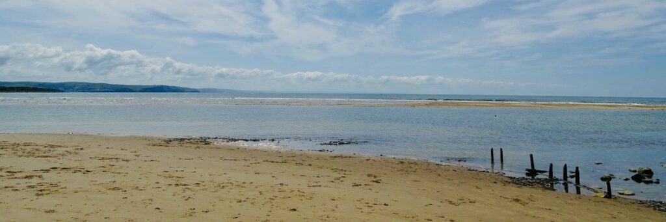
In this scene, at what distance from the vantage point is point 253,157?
61.9ft

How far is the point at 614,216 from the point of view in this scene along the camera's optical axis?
10.6m

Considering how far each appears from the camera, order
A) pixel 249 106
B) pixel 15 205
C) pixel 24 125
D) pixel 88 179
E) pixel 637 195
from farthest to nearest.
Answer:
pixel 249 106
pixel 24 125
pixel 637 195
pixel 88 179
pixel 15 205

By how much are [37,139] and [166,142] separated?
22.7 ft

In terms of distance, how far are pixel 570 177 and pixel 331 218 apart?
1257 centimetres

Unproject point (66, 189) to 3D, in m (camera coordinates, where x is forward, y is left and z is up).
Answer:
(10.00, 6.63, -1.94)

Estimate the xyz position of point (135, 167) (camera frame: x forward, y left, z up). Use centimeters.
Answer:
(1391, 683, -196)

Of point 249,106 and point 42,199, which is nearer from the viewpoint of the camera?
point 42,199

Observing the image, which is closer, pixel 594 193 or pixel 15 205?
pixel 15 205

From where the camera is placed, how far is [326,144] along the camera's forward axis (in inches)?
975

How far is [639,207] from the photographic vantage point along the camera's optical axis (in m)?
12.0

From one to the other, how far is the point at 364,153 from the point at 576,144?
1538 centimetres

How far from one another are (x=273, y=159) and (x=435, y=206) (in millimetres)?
9736

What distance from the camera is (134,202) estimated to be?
9055mm

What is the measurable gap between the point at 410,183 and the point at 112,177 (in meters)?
9.33

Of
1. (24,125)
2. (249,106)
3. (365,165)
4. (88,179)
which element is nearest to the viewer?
(88,179)

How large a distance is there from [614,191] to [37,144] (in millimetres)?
25160

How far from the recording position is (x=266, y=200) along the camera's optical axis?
9.80 m

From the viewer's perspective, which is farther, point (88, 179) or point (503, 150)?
point (503, 150)

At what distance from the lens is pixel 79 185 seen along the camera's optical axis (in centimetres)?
1054

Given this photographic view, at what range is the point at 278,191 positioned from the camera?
11008 mm

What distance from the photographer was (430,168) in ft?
56.4

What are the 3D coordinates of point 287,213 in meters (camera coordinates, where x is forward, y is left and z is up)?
(8.84, 0.99, -2.25)
